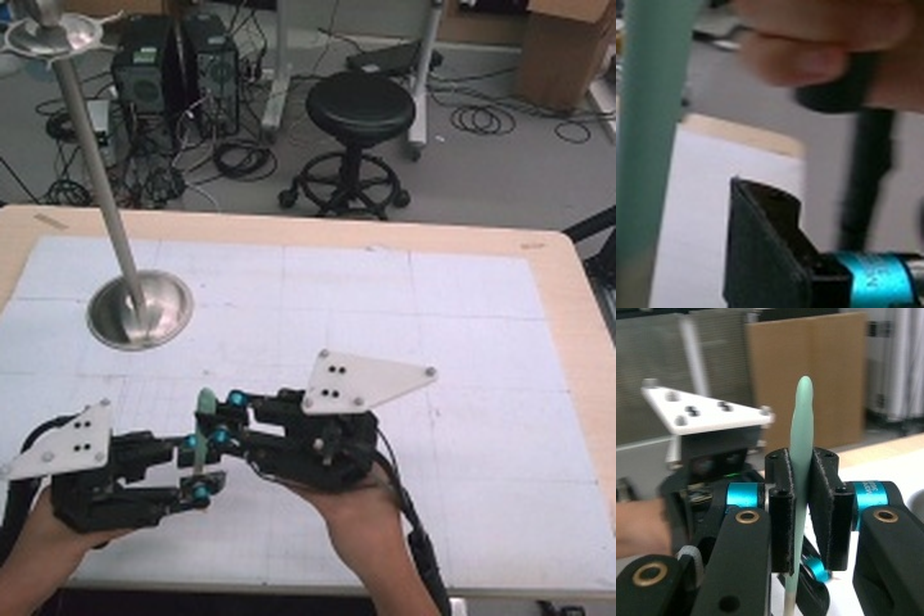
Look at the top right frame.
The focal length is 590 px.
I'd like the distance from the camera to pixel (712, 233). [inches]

Pixel (712, 233) sits about 15.9 inches away.

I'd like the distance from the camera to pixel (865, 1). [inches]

Pixel (865, 1) sits about 7.3 inches away.

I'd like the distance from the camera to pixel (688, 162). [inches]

Pixel (688, 162) sits about 19.6 inches away.

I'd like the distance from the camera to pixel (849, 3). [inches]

Pixel (849, 3) sits about 7.2 inches away.

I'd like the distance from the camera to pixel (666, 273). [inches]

Pixel (666, 273) sits about 13.7 inches away.

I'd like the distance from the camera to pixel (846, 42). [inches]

Pixel (846, 42) sits about 7.4 inches away.

